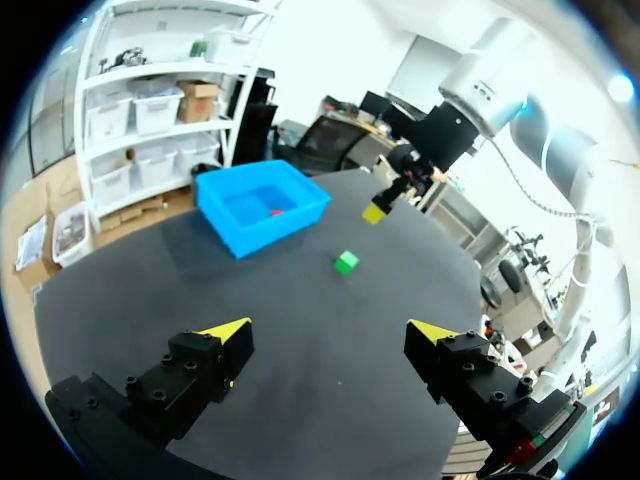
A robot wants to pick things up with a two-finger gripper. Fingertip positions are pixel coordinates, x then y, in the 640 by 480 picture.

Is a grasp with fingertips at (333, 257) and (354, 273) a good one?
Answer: Yes

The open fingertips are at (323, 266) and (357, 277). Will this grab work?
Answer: No

